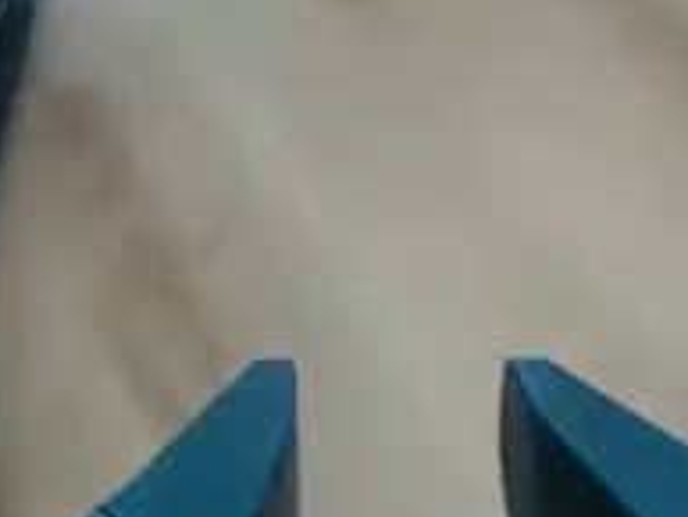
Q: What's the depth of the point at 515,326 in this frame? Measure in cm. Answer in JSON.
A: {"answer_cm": 21.5}
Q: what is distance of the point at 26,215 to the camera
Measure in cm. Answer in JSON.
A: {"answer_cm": 25.1}
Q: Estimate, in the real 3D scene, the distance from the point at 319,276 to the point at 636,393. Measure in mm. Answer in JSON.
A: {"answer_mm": 64}
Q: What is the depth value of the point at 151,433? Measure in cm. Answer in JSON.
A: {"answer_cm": 22.6}
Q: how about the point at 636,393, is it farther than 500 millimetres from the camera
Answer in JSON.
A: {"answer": false}
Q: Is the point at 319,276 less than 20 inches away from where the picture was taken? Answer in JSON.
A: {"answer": true}
